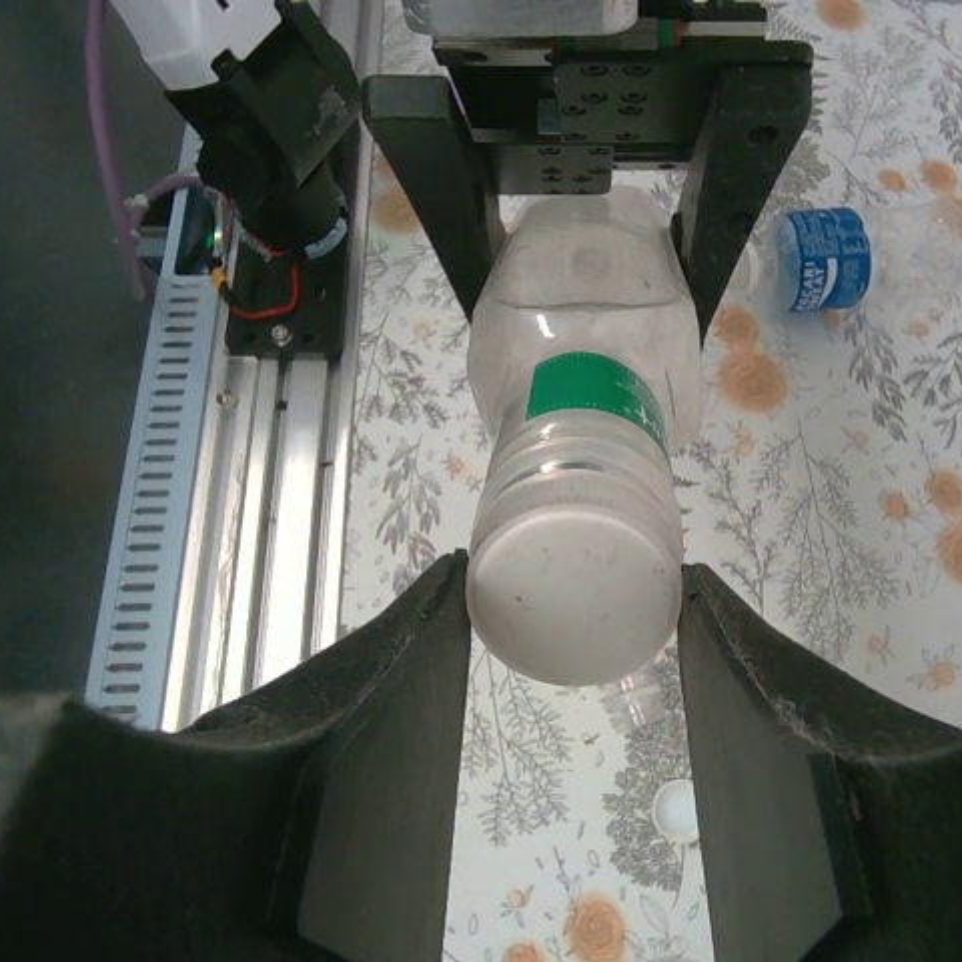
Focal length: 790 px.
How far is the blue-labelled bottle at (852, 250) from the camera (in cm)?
50.0
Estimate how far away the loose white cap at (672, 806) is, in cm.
39.5
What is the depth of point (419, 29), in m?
0.14
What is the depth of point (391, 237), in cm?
53.4
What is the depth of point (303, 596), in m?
0.44
